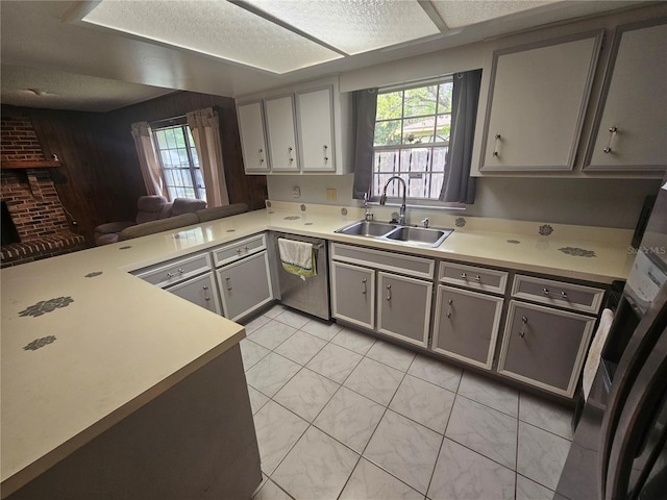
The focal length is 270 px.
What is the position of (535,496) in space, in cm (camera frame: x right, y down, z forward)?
(91, 111, 123)

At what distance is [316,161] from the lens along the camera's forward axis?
95.6 inches

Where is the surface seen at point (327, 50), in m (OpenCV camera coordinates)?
(-0.04, -1.25, 1.71)

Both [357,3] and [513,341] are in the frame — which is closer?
[357,3]

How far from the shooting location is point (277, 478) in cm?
134

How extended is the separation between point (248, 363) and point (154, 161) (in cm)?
421

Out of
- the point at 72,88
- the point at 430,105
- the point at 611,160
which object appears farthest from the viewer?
the point at 72,88

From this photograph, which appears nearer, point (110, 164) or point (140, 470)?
point (140, 470)

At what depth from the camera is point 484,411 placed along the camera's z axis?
5.34ft

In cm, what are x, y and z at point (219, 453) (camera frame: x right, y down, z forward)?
(-43, 77, 104)

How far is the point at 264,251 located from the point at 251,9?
175 cm

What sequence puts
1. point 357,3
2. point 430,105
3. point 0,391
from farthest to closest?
point 430,105 → point 357,3 → point 0,391

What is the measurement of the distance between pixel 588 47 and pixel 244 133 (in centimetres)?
261

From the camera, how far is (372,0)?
1.17 m

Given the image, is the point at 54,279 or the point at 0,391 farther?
the point at 54,279

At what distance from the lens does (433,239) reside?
7.04ft

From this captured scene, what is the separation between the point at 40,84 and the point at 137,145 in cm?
156

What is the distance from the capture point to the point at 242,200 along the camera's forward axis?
363cm

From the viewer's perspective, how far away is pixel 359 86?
6.87 ft

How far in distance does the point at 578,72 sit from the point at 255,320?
2.80 metres

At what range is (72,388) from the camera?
0.77 m

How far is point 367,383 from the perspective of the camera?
185cm

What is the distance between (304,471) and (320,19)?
86.8 inches
